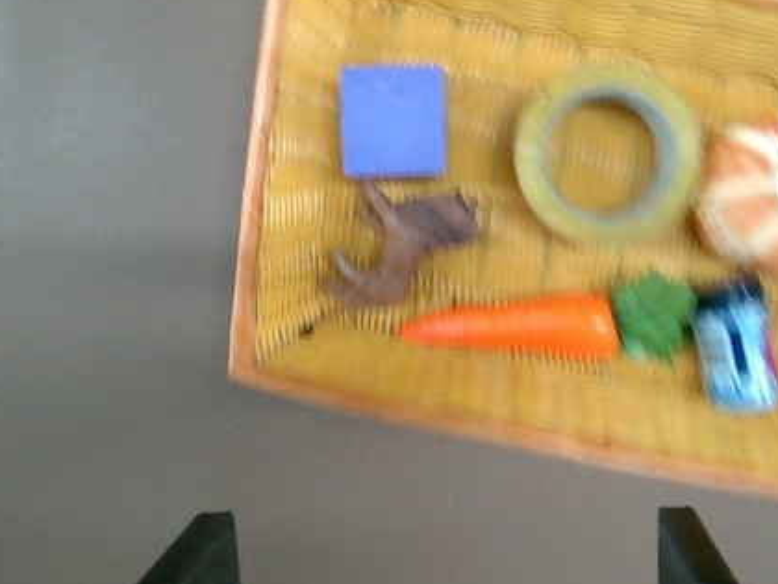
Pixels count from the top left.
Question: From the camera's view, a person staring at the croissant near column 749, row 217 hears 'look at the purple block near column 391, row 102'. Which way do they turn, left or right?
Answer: left

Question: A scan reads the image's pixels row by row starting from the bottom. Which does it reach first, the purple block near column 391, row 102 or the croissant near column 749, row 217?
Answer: the croissant

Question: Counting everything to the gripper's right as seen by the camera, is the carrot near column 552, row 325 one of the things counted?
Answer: yes

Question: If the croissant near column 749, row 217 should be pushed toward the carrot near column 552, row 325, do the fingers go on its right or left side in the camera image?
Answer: right

